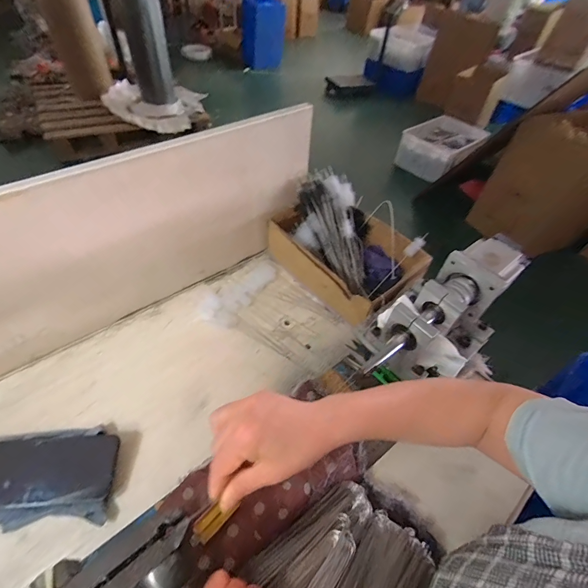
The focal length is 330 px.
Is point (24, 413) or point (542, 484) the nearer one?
point (542, 484)

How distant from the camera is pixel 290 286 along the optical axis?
0.672 m

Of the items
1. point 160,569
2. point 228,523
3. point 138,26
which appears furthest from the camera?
point 138,26

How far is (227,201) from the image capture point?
60.7 centimetres

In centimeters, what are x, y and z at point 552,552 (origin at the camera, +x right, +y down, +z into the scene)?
(17.7, 17.7, 22.5)

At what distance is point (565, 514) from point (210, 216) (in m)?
0.597

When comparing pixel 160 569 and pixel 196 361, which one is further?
pixel 196 361

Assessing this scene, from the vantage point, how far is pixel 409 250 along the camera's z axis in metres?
0.627

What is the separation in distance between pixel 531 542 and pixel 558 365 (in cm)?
166.9

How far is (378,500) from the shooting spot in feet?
1.380

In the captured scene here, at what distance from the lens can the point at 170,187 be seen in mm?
524

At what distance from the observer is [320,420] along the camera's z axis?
0.290 metres

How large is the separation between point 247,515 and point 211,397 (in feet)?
0.606

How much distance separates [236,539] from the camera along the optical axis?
0.357 meters

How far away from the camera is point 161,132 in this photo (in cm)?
251.9

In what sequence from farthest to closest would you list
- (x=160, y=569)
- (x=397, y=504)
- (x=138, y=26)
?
(x=138, y=26)
(x=397, y=504)
(x=160, y=569)

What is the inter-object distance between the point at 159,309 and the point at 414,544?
1.732ft

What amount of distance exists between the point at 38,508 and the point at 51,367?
0.670 ft

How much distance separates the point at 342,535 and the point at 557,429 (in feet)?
0.811

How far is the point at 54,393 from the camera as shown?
0.492m

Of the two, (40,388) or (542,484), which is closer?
(542,484)

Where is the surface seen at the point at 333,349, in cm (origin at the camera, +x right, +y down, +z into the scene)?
(7.0, 9.9, 58.4)

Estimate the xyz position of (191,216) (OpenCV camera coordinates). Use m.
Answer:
(-0.183, -0.138, 0.580)
